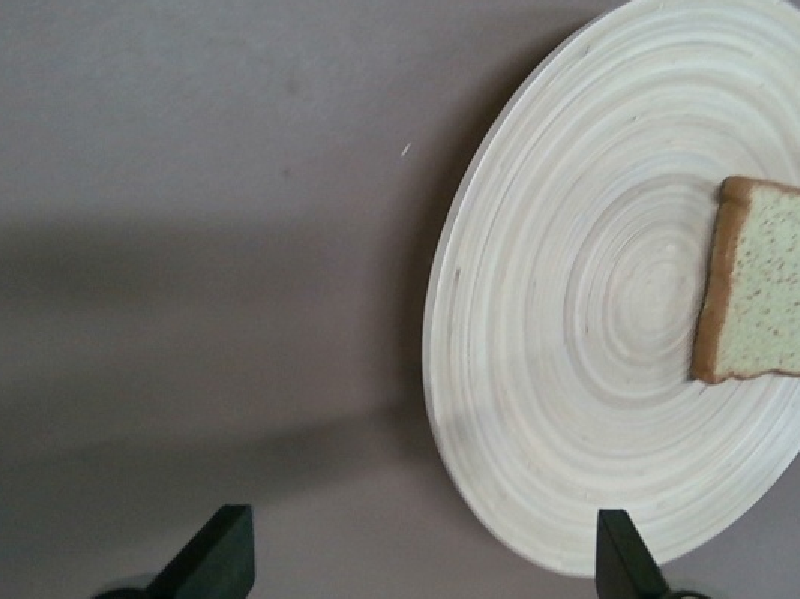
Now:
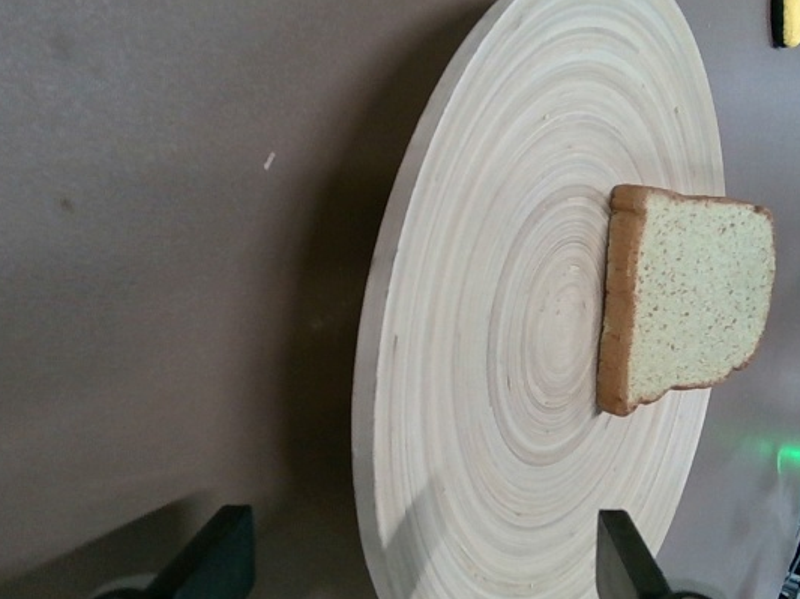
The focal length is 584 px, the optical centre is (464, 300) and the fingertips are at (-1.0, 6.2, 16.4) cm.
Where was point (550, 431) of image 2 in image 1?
[631, 381]
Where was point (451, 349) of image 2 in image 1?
[525, 291]
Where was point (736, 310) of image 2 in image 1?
out of view
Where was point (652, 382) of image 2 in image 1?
[747, 360]
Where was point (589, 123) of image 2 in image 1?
[692, 121]
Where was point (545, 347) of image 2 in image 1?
[632, 309]
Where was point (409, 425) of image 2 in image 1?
[472, 333]
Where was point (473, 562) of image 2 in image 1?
[529, 457]
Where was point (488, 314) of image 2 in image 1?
[568, 272]
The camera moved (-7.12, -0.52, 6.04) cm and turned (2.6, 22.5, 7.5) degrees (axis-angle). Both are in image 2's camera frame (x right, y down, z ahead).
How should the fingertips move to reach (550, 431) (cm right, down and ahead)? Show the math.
Same point in image 1: (631, 381)
Lens distortion: small
Corrected for the turn = (631, 381) rotated by (-2.6, -22.5, -7.5) degrees = (409, 398)
Shift in x = 409 - 550 = -141 px
Pixels from centre = 409 - 464 = -55 px
Depth = (focal length * move right - pixels from centre * move ahead) / shift = (584 * (-7.12) - (-55) * 6.04) / (-141) = (-4158.08 - (-332.2)) / (-141) = -3825.88 / (-141) = 27.1 cm
Right of the camera = (x - centre x) * depth / focal length = (550 - 464) * 27.1 / 584 = 4.0 cm
Down from the camera = (y - centre y) * depth / focal length = (431 - 300) * 27.1 / 584 = 6.1 cm
Offset = (right, down, depth) - fingertips = (4.0, 6.1, 27.1) - (-1.0, 6.2, 16.4) = (5.0, -0.1, 10.7) cm
Between the fingers? no
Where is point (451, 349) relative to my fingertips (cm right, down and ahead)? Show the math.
Same point in image 1: (525, 291)
Lens distortion: small
Corrected for the turn = (525, 291) rotated by (-2.6, -22.5, -7.5) degrees = (291, 325)
Shift in x = 291 - 451 = -160 px
Pixels from centre = 291 - 464 = -173 px
Depth = (focal length * move right - pixels from centre * move ahead) / shift = (584 * (-7.12) - (-173) * 6.04) / (-160) = (-4158.08 - (-1044.92)) / (-160) = -3113.16 / (-160) = 19.5 cm
Right of the camera = (x - centre x) * depth / focal length = (451 - 464) * 19.5 / 584 = -0.4 cm
Down from the camera = (y - centre y) * depth / focal length = (349 - 300) * 19.5 / 584 = 1.6 cm
Offset = (right, down, depth) - fingertips = (-0.4, 1.6, 19.5) - (-1.0, 6.2, 16.4) = (0.6, -4.6, 3.1) cm
Between the fingers? no
